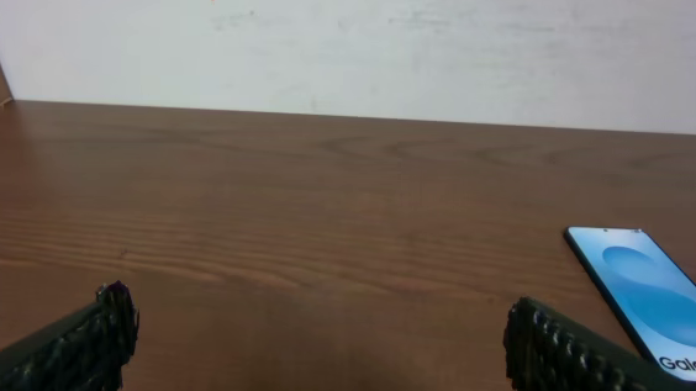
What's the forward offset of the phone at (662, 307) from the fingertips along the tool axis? About 154 mm.
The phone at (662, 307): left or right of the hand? For the phone at (662, 307), it's right.
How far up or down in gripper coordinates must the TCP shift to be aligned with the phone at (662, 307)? Shift 145 mm down.
